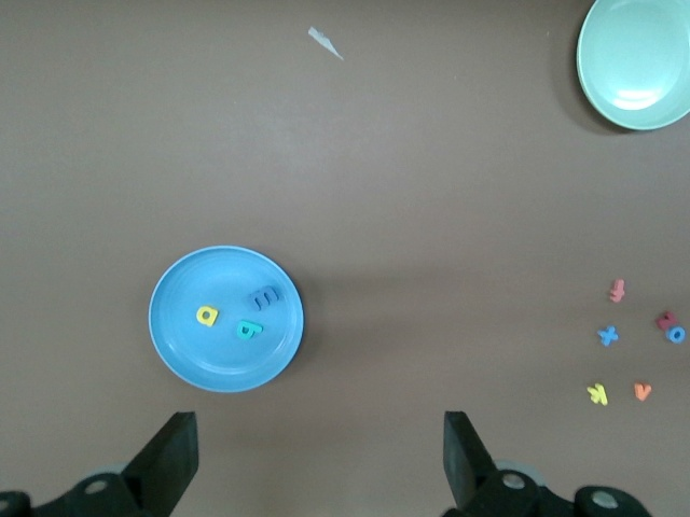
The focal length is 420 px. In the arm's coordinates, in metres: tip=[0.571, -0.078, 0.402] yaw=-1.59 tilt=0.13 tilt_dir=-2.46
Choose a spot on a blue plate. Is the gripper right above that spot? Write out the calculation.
Blue plate: at (233, 349)
Where the gripper would land: (315, 254)
Gap right in the image: about -0.118 m
Gap up in the image: about -0.126 m
Image right, in the arm's axes = (cos(yaw), sin(yaw)) = (cos(-1.59), sin(-1.59)) = (-0.019, -1.000)
Image up, in the arm's axes = (-sin(yaw), cos(yaw)) = (1.000, -0.019)
Move = gap right * image right + gap up * image up = -0.118 * (-0.019, -1.000) + (-0.126) * (1.000, -0.019) = (-0.124, 0.120) m
Target = tip + move = (0.571, -0.078) + (-0.124, 0.120) = (0.447, 0.042) m
Length of the move = sqrt((-0.124)^2 + 0.120^2) = 0.173 m
Lined up (within 0.02 m)? 0.173 >= 0.02, so no
